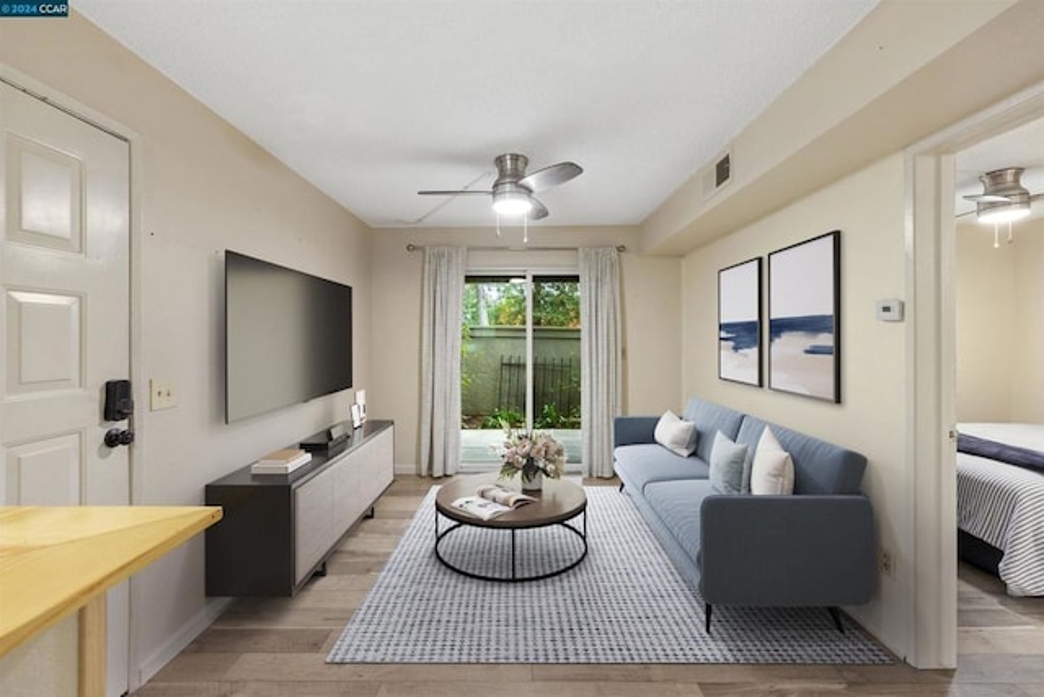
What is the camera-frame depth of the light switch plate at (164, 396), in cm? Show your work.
Opposite edges: (153, 378), (153, 411)
Physical size parallel to the image plane: about 14.2 cm
Size in pixels = 411 - 378 = 33 px
Focal length: about 470 px
Depth = focal length * physical size / size in pixels = 470 * 14.2 / 33 = 202.2 cm
